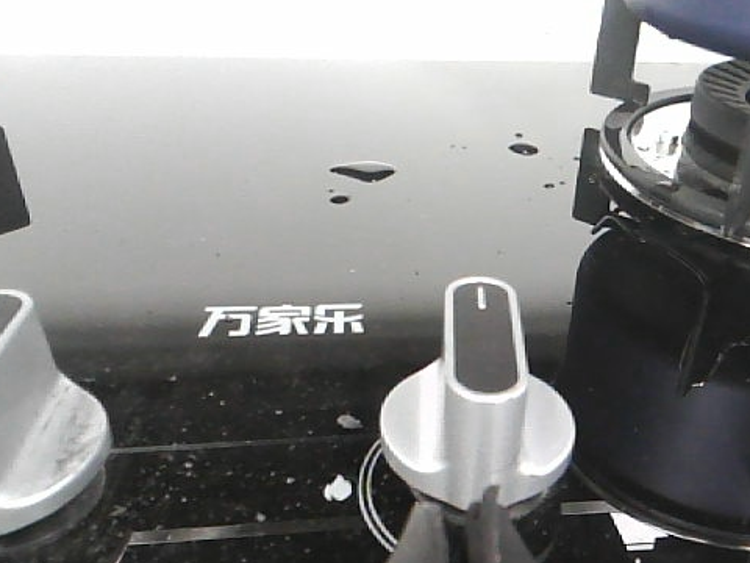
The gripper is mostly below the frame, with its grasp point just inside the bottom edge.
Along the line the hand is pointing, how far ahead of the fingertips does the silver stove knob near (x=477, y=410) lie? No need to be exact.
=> 3 cm
